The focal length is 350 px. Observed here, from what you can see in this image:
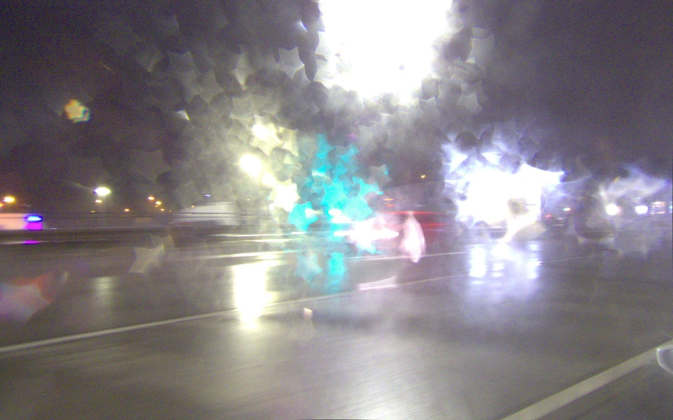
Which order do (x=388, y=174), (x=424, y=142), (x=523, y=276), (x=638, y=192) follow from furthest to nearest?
1. (x=388, y=174)
2. (x=638, y=192)
3. (x=424, y=142)
4. (x=523, y=276)

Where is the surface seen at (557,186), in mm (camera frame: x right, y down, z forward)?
(16419, -1876, 25912)

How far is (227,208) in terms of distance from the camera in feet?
56.9

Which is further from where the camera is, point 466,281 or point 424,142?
point 424,142

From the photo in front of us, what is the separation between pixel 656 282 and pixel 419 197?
31.3m

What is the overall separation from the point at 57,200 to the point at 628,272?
1768 cm

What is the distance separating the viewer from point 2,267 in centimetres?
816

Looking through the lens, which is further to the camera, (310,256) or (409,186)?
(409,186)

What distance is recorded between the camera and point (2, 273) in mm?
7534

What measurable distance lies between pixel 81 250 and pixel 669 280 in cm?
1520

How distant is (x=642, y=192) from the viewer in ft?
103

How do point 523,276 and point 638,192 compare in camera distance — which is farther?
point 638,192

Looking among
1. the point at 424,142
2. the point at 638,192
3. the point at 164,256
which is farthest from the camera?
the point at 638,192

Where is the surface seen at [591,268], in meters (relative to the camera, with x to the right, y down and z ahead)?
(6.45, 1.37, 8.81)

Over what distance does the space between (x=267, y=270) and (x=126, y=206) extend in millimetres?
8661

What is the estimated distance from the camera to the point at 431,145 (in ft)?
62.0

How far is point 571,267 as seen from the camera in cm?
894

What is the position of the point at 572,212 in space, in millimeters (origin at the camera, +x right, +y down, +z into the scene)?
(20931, 8, 30948)

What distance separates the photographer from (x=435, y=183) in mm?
38203

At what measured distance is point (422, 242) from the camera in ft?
41.3

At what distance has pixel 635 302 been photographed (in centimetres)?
558

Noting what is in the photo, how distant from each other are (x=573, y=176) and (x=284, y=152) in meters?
22.5

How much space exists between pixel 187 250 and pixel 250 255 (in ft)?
6.75
